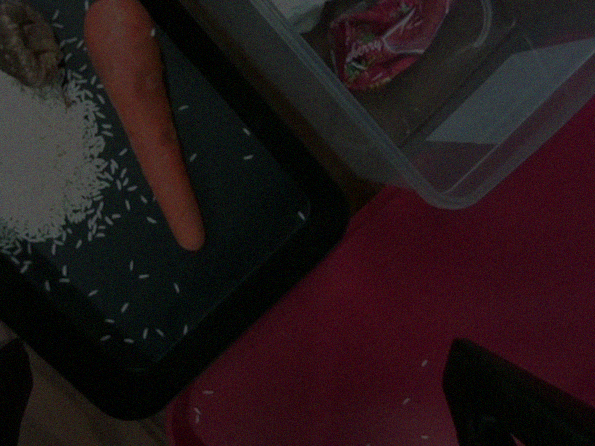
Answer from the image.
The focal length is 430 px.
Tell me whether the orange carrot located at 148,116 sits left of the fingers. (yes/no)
yes
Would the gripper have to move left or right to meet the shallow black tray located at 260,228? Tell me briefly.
Going by the photo, right.
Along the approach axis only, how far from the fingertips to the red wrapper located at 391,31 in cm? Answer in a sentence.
That'd be 22.4 cm.
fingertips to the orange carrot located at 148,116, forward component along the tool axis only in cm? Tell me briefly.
Roughly 16.7 cm ahead of the tips.
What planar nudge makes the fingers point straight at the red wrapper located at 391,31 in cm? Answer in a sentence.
Slide 9.7 cm right and 5.5 cm up.
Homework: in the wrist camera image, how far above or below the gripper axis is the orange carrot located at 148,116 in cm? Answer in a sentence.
I'd say 1.3 cm up.
